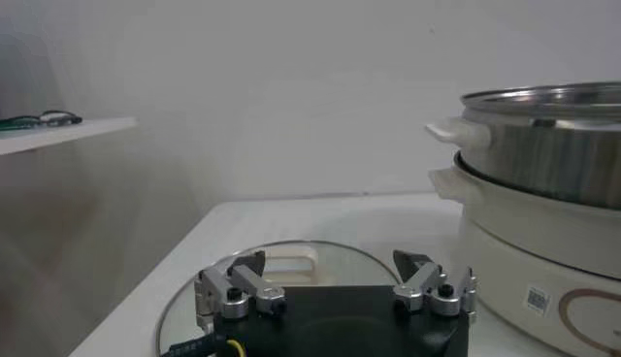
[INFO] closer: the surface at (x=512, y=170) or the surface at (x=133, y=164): the surface at (x=512, y=170)
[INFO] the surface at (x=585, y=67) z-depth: 59.8cm
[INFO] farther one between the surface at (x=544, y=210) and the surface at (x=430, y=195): the surface at (x=430, y=195)
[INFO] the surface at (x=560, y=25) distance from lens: 58.0cm
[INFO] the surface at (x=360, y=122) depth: 66.2cm
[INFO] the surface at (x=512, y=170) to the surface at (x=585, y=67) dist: 51.6cm
